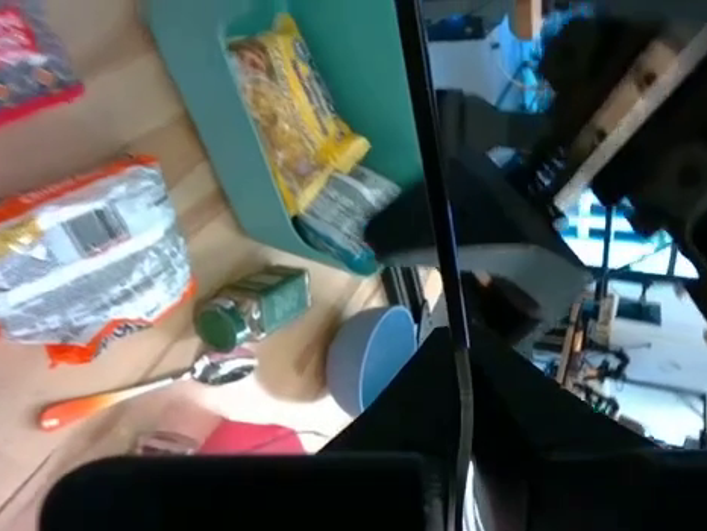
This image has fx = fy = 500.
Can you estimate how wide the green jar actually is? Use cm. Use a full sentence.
A gripper closing on the green jar needs an opening of about 5.3 centimeters.
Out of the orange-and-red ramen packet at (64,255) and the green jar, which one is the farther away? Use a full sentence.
Of the orange-and-red ramen packet at (64,255) and the green jar, the more remote from the camera is the green jar.
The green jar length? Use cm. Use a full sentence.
The overall length of the green jar works out to 10.9 centimeters.
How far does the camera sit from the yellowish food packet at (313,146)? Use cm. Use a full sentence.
In this image, the depth of the yellowish food packet at (313,146) is roughly 43.1 centimeters.
